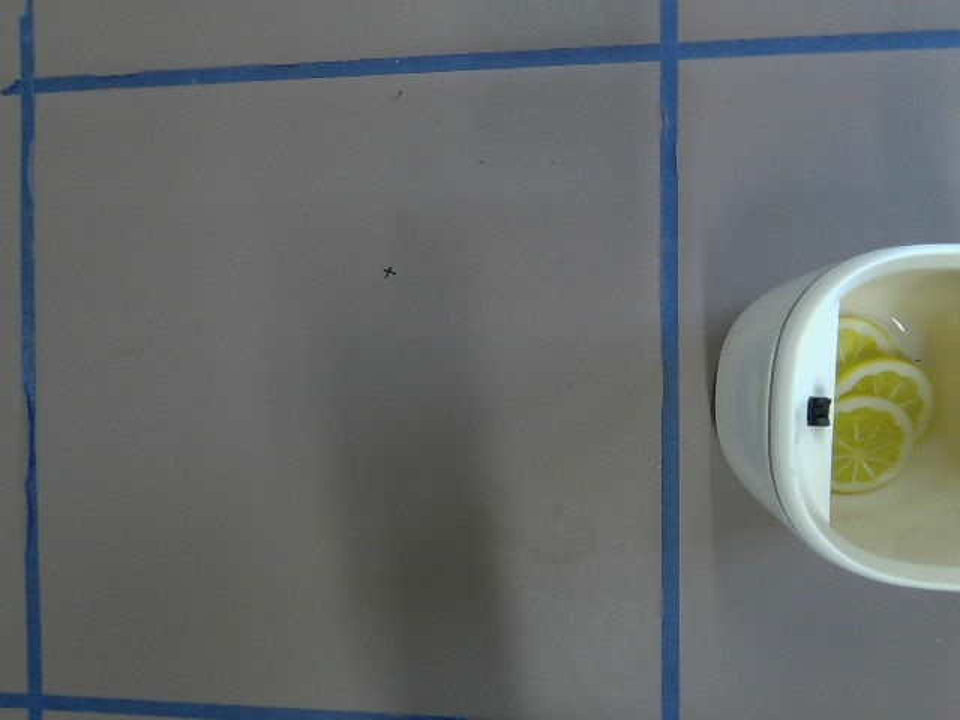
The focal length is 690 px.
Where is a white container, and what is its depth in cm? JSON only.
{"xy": [888, 525], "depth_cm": 34.8}
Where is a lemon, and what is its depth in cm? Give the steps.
Position in the image: (872, 426)
Opposite edges: (871, 489), (874, 397)
Size in the image = sqrt((874 - 871)^2 + (489 - 397)^2) = 92 px
Actual size ≈ 5.2 cm
Distance = focal length * actual size / size in the image = 690 * 5.2 / 92 = 39.0 cm
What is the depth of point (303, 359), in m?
0.428
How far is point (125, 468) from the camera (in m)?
0.441
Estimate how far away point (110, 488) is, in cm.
44.2
